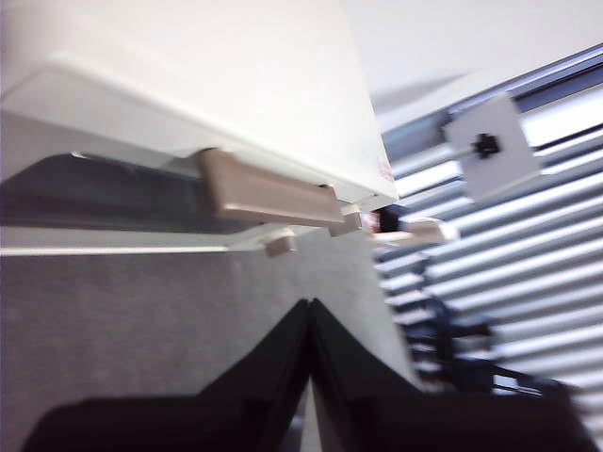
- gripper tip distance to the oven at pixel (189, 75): 0.094 metres
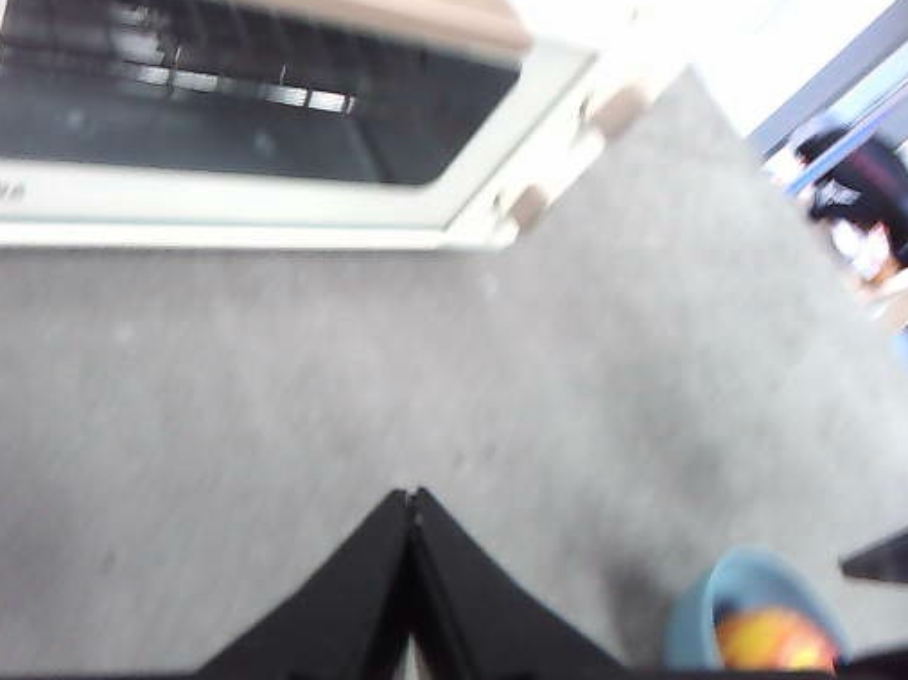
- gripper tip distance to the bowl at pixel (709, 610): 0.335 metres
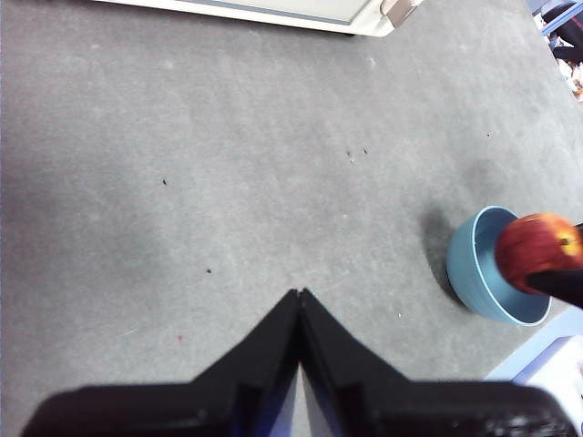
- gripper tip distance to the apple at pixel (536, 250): 0.328 metres
